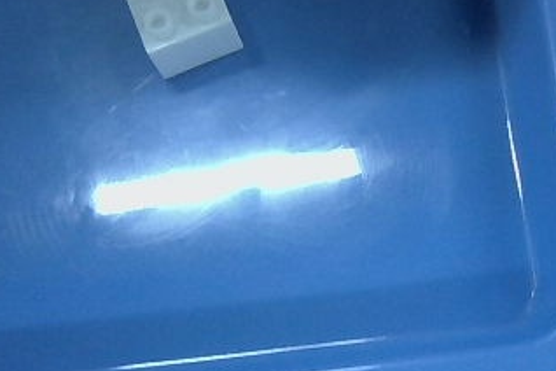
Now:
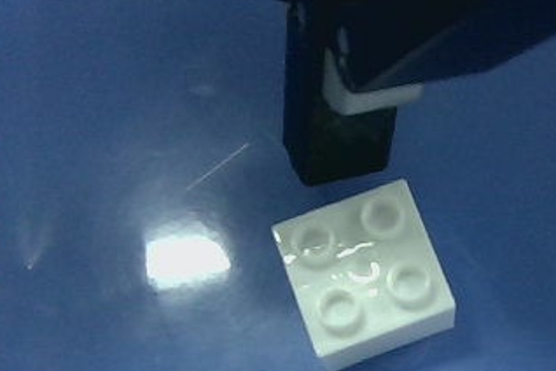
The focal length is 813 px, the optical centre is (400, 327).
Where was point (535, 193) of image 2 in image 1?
out of view
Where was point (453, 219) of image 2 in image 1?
out of view
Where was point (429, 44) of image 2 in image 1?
moved
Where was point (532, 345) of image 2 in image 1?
[294, 56]
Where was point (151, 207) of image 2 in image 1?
out of view
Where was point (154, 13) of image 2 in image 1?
out of view
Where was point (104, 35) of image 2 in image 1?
out of view
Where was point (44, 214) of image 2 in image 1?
out of view
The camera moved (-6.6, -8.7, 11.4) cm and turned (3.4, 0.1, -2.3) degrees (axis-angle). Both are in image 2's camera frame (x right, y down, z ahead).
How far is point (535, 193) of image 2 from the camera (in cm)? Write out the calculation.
Same point in image 1: out of view, so can't triangulate
Estimated depth ≈ 19.8 cm
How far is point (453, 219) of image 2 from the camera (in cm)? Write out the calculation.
Same point in image 1: out of view, so can't triangulate
Estimated depth ≈ 19.8 cm
